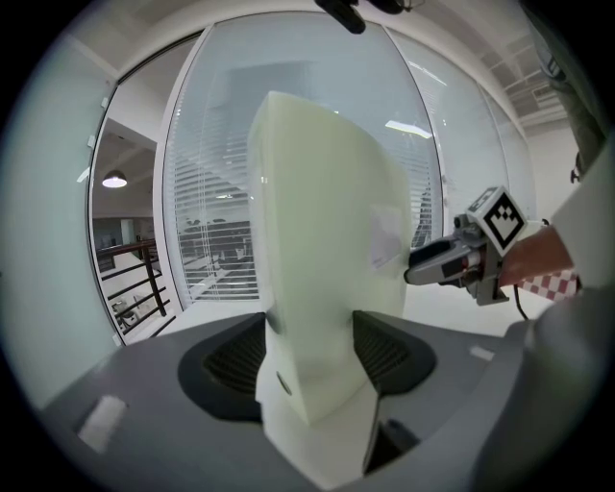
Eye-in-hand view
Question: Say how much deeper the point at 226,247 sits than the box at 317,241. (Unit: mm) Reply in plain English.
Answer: The point at 226,247 is farther from the camera than the box at 317,241 by 374 millimeters.

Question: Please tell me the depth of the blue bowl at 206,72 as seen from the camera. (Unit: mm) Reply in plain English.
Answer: I don't see a blue bowl.

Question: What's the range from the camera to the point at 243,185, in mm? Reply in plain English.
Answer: The camera is separated from the point at 243,185 by 427 millimeters.

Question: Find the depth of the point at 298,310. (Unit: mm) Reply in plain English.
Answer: From the viewpoint of this photo, the point at 298,310 is 73 millimeters away.

